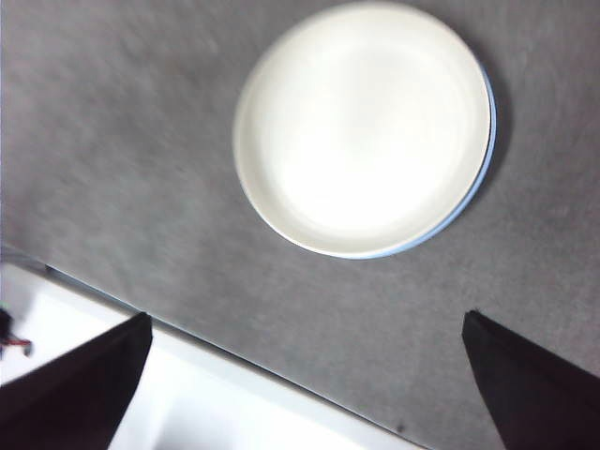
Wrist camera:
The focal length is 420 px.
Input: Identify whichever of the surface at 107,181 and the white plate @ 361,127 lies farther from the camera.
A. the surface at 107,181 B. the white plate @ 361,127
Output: A
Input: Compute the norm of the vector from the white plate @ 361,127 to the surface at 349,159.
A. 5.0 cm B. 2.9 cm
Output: B
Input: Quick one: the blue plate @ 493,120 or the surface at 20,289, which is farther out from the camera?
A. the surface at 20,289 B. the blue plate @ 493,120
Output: A
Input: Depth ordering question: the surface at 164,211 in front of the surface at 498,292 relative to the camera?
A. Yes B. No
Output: B
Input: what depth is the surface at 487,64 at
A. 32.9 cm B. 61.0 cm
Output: A
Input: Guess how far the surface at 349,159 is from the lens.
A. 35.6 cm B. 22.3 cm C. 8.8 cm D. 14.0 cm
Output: A
